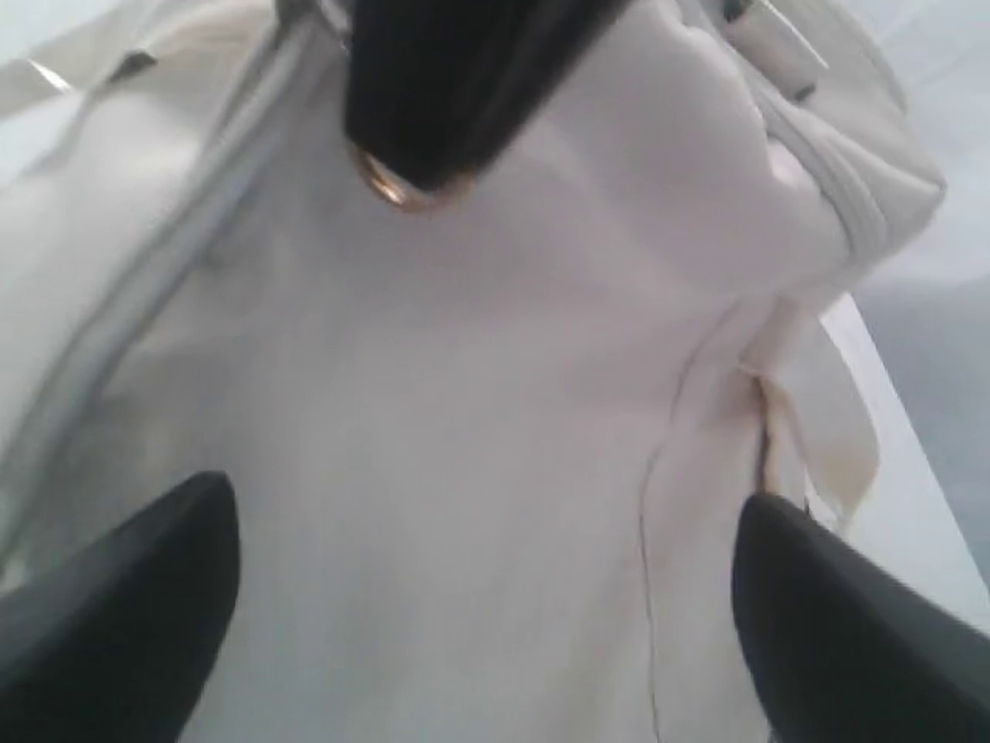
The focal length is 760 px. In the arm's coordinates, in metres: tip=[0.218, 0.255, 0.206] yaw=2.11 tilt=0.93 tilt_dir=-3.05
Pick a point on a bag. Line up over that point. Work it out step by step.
Bag: at (613, 403)
Where the gripper would land: (255, 614)
Offset right in the image ≈ 0.135 m
Offset up in the image ≈ 0.091 m
Image right, in the arm's axes = (cos(yaw), sin(yaw)) = (cos(2.11), sin(2.11)) = (-0.513, 0.858)
Image up, in the arm's axes = (-sin(yaw), cos(yaw)) = (-0.858, -0.513)
Move = offset right × image right + offset up × image up = 0.135 × (-0.513, 0.858) + 0.091 × (-0.858, -0.513) = (-0.147, 0.069) m
Goal = tip + move = (0.218, 0.255) + (-0.147, 0.069) = (0.071, 0.324) m
Length of the move = √((-0.147)² + 0.069²) = 0.162 m
Already lined up (within 0.02 m)? 0.162 ≥ 0.02, so no
